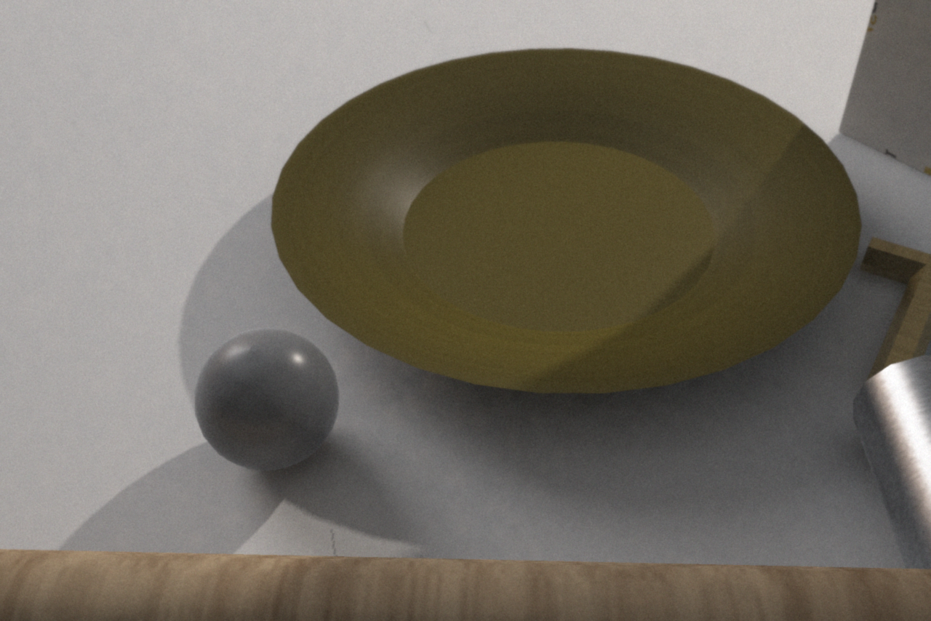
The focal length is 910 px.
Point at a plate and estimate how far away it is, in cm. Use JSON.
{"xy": [566, 220], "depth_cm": 25.6}
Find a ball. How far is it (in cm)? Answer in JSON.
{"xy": [266, 398], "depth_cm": 18.0}
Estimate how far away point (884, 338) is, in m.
0.217
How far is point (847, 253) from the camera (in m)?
0.218
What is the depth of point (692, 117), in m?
0.278
